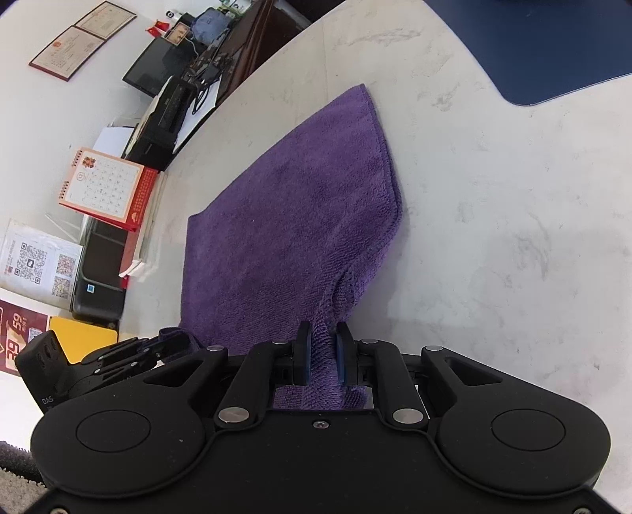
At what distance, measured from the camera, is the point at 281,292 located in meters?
0.24

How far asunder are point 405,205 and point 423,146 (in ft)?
0.16

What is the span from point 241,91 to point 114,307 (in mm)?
671

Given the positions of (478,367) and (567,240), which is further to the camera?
(567,240)

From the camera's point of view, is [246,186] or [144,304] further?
[144,304]

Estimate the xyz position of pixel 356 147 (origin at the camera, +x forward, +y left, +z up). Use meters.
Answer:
(0.229, -0.029, 0.092)

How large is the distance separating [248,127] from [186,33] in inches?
67.51

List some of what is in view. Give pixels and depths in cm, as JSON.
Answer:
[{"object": "desk calendar", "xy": [105, 183], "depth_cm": 58.9}, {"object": "printer", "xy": [166, 122], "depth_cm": 82.9}]

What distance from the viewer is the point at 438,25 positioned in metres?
0.21

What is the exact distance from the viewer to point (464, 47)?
0.598 ft

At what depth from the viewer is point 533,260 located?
0.412ft

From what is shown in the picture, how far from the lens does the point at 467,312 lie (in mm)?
145

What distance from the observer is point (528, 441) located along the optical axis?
1.55 inches

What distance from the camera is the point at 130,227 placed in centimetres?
65.3

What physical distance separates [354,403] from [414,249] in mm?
98

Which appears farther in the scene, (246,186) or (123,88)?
(123,88)

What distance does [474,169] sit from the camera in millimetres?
161

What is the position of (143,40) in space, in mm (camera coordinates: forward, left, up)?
(1214, 1114, 1387)
